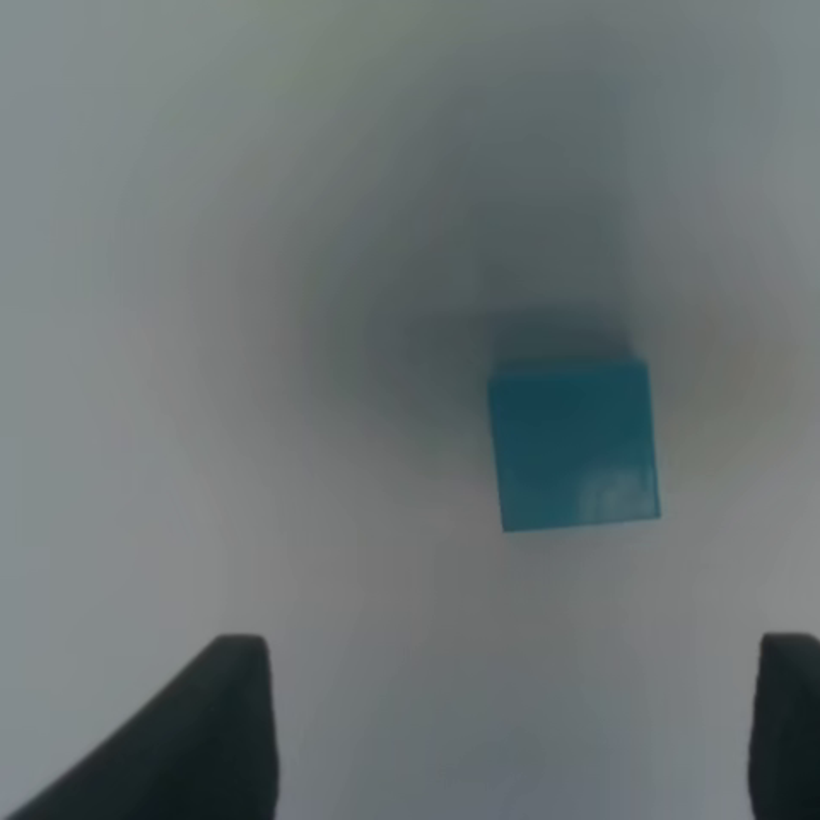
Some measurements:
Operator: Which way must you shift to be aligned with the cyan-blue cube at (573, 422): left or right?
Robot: right
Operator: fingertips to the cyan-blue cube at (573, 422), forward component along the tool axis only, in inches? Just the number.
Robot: 4.7
